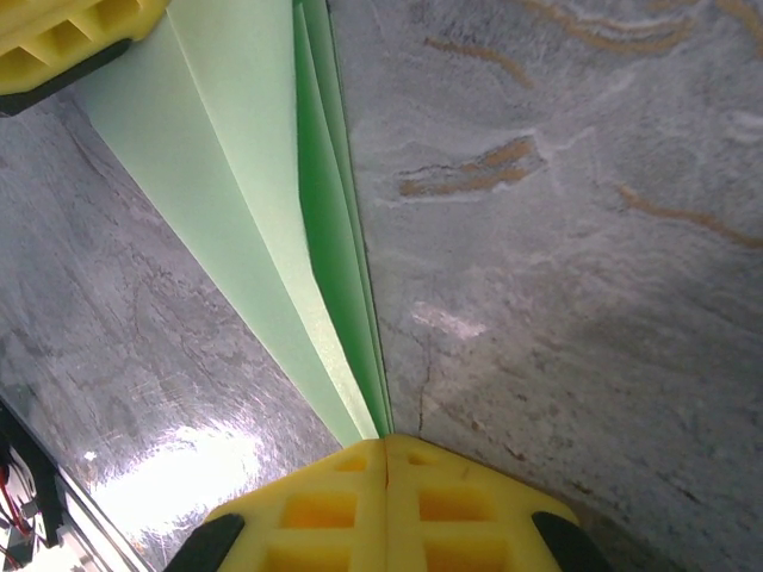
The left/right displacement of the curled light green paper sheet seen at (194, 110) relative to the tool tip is 45 millimeters to the left.
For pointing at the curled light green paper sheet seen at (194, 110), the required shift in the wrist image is up.
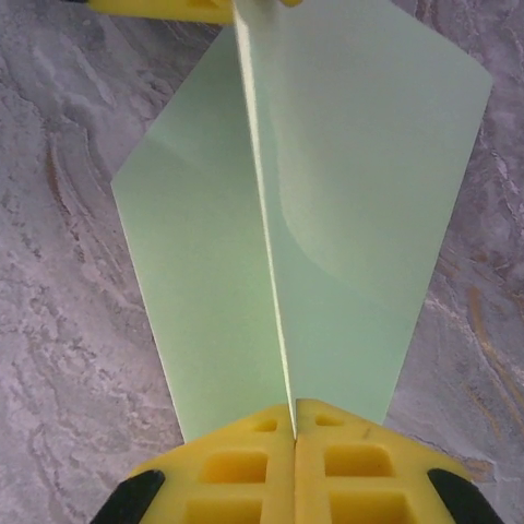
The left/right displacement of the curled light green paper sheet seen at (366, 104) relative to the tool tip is 25 millimeters to the right.
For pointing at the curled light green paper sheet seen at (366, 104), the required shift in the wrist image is up.
